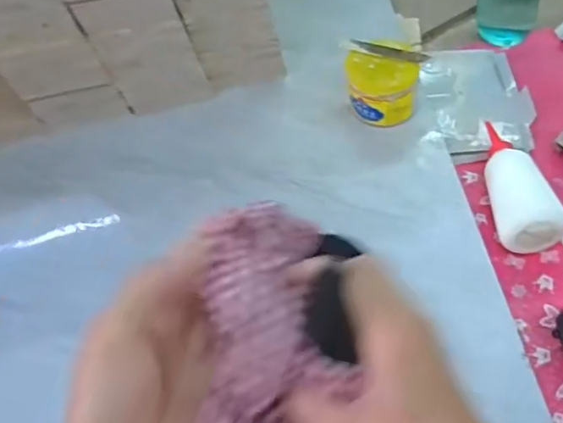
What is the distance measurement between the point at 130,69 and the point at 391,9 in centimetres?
32.9

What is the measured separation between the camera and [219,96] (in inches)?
26.85

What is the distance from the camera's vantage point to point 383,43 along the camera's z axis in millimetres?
581

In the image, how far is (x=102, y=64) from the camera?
0.628m

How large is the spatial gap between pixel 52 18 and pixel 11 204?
0.650 ft

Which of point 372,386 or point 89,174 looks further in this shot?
point 89,174

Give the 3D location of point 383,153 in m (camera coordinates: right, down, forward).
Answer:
(0.111, -0.062, 0.596)

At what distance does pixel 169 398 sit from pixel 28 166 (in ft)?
1.434

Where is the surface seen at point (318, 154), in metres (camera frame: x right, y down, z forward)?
(0.042, -0.062, 0.613)

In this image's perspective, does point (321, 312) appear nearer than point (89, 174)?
Yes

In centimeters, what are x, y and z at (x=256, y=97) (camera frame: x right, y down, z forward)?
(-2.5, -13.3, 67.0)

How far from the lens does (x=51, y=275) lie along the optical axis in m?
0.616

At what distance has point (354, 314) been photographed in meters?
0.290

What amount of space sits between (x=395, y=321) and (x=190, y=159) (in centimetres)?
41.0

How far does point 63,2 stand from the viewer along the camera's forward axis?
0.550 metres

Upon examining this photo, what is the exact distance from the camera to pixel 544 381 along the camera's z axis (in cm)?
45.8

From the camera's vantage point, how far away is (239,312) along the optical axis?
0.937 ft

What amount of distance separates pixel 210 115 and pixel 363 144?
18.3 centimetres

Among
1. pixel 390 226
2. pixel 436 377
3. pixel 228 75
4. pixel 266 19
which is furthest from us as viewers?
pixel 228 75

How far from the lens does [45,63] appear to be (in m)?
0.616

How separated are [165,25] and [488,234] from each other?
392 mm

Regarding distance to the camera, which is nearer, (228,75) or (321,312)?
(321,312)

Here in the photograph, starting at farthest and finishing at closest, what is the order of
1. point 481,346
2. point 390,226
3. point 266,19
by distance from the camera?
point 266,19 → point 390,226 → point 481,346
